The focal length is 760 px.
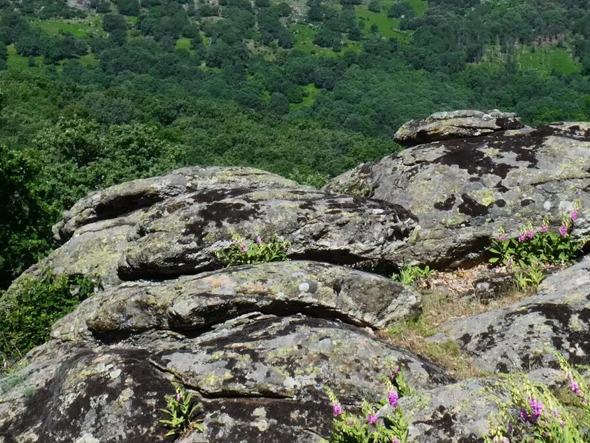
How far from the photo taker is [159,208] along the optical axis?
1442 centimetres

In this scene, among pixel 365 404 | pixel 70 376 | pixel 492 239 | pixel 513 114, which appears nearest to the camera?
pixel 365 404

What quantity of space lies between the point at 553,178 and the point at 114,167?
3388 cm

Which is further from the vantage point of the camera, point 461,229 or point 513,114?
point 513,114

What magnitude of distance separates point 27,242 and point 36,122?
48.5 meters

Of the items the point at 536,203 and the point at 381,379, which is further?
the point at 536,203

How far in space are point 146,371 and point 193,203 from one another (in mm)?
5004

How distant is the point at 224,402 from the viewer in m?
9.04

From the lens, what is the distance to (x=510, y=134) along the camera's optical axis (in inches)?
637

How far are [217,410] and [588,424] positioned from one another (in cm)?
442

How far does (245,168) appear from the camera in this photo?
760 inches

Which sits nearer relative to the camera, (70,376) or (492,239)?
(70,376)

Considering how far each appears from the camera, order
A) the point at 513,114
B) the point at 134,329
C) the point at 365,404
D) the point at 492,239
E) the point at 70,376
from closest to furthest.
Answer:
the point at 365,404, the point at 70,376, the point at 134,329, the point at 492,239, the point at 513,114

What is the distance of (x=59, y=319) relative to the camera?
13.6 meters

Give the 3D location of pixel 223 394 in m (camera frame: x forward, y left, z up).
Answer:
(9.14, 0.85, -2.06)

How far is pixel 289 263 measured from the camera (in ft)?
38.8

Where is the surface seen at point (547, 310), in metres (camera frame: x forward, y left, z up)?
(10.63, -3.57, -1.25)

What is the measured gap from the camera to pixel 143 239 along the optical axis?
13.6 m

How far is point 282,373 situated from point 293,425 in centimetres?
77

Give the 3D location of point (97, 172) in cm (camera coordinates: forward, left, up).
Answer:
(4398, 1127, 282)

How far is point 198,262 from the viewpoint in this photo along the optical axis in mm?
12874

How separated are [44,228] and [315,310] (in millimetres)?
15846

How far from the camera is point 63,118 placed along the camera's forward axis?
56.0 m
